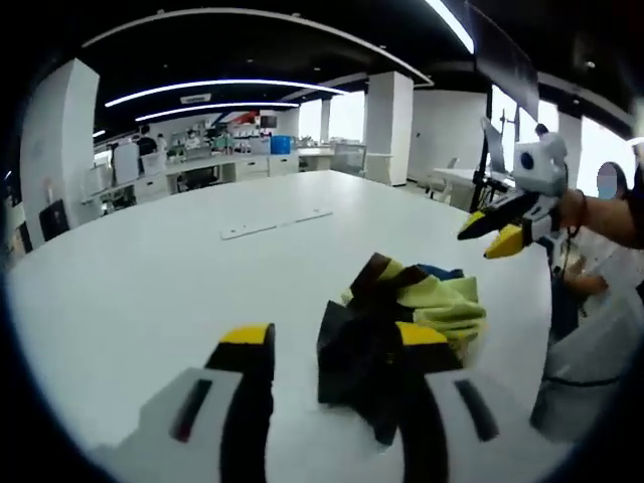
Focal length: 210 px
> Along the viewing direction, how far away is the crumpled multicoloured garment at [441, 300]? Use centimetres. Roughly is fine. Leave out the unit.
17
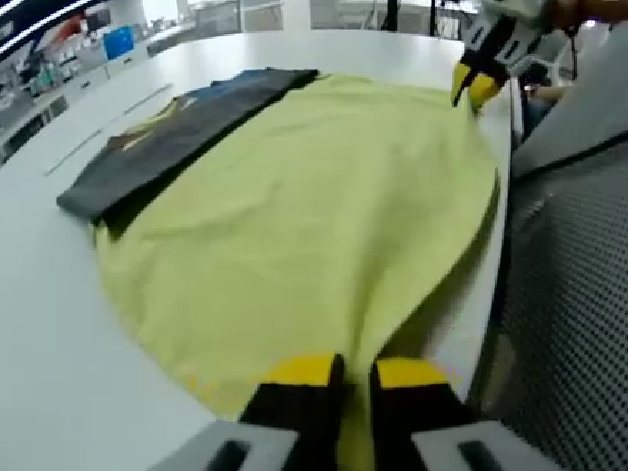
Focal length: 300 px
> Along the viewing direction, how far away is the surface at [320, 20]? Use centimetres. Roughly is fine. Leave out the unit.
427
